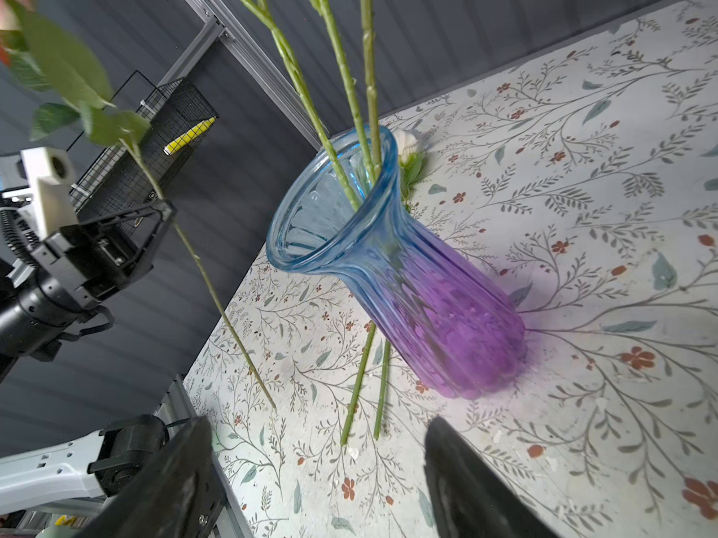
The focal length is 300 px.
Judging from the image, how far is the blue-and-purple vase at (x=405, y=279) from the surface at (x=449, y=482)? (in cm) 12.4
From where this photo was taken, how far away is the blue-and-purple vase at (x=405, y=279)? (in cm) 19.6
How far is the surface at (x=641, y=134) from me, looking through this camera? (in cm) 32.5
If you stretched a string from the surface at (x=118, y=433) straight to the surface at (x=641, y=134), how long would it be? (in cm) 69.4
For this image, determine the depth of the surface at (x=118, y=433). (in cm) 38.6
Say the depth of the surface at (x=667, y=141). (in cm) 30.9
